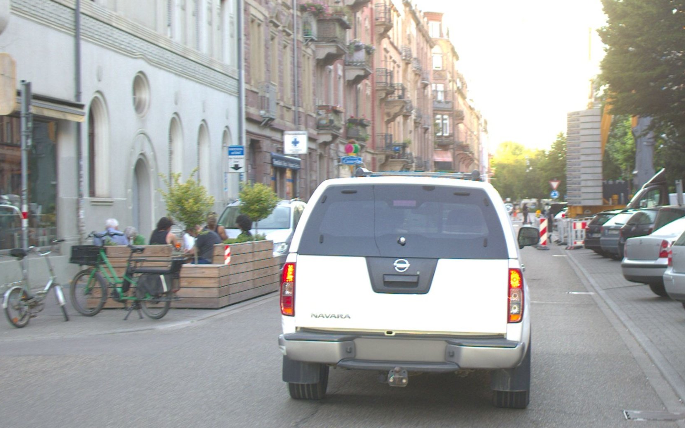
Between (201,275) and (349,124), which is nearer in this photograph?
(201,275)

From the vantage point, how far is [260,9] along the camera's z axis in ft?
140

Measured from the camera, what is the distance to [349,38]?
5692 cm

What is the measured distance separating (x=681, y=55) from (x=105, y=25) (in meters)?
19.1

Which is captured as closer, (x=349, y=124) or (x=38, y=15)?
(x=38, y=15)

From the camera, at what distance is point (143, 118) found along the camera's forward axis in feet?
101

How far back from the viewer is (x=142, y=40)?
1204 inches

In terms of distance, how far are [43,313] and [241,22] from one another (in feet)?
79.0

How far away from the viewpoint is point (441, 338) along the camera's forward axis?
9.74m

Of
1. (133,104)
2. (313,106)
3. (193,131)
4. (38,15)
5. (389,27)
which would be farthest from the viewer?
(389,27)

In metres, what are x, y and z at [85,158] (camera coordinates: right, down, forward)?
(-4.85, -1.04, 26.69)

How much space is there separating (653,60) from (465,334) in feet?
109

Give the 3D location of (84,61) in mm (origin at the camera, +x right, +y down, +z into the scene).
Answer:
(-4858, -2854, 26717)

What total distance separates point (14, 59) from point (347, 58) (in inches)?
1575

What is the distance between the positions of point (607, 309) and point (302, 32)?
1225 inches

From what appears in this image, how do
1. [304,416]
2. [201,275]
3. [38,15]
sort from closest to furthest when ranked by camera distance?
[304,416] < [201,275] < [38,15]

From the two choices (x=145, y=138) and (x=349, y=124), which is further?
(x=349, y=124)

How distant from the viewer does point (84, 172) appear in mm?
26707

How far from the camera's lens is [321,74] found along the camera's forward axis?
54841 mm

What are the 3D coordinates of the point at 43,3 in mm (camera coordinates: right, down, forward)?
(-5167, -3615, 24522)

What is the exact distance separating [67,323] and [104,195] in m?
10.3

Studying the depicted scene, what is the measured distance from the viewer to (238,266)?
2096cm

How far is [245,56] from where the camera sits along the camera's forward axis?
136 feet
